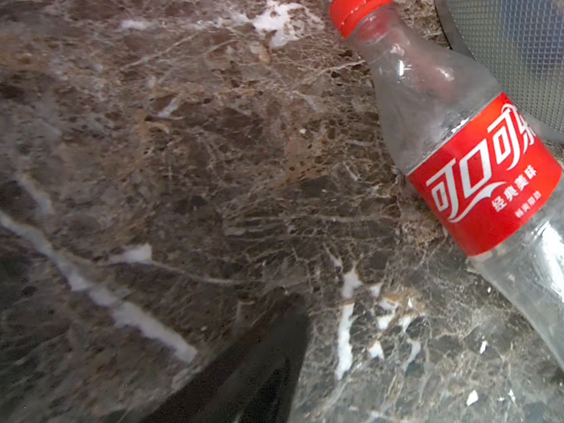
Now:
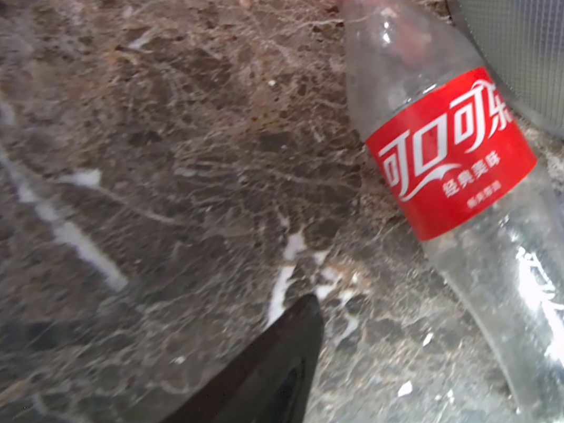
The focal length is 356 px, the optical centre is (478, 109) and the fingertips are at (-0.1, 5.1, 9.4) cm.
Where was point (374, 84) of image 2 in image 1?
[414, 121]
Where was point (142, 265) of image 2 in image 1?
[209, 331]
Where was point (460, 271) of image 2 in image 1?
[508, 277]
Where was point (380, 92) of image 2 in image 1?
[422, 127]
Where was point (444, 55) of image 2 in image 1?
[472, 86]
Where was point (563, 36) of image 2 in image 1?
[559, 55]
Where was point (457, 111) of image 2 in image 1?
[494, 135]
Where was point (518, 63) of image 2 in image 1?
[517, 81]
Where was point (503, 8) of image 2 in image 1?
[502, 36]
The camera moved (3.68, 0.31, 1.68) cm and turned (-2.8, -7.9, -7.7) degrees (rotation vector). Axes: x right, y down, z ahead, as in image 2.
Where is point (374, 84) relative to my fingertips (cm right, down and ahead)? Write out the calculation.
Same point in image 1: (414, 121)
Lens distortion: small
Without the rotation = (414, 121) rotated by (2.8, 7.9, 7.7) degrees = (464, 98)
Parallax in x = 464 − 374 = 90 px
Pixels from centre = 464 − 478 = -14 px
Depth = (focal length × move right − pixels from centre × move ahead) / parallax = (356 × 3.68 − (-14) × 1.68) / 90 = (1310.08 − (-23.52)) / 90 = 1333.6 / 90 = 14.8 cm
Right of the camera = (x − centre x) × depth / focal length = (374 − 478) × 14.8 / 356 = -4.3 cm
Down from the camera = (y − centre y) × depth / focal length = (84 − 109) × 14.8 / 356 = -1.0 cm
Offset = (right, down, depth) − fingertips = (-4.3, -1.0, 14.8) − (-0.1, 5.1, 9.4) = (-4.2, -6.1, 5.4) cm
Would the fingertips close on that exact spot? no
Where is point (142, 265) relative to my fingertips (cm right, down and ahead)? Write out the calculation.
Same point in image 1: (209, 331)
Lens distortion: small
Without the rotation = (209, 331) rotated by (2.8, 7.9, 7.7) degrees = (262, 259)
Parallax in x = 262 − 142 = 120 px
Pixels from centre = 262 − 478 = -216 px
Depth = (focal length × move right − pixels from centre × move ahead) / parallax = (356 × 3.68 − (-216) × 1.68) / 120 = (1310.08 − (-362.88)) / 120 = 1672.96 / 120 = 13.9 cm
Right of the camera ≈ -13.1 cm
Down from the camera ≈ 5.7 cm
Offset = (right, down, depth) − fingertips = (-13.1, 5.7, 13.9) − (-0.1, 5.1, 9.4) = (-13.0, 0.6, 4.5) cm
Would the fingertips close on that exact spot? no
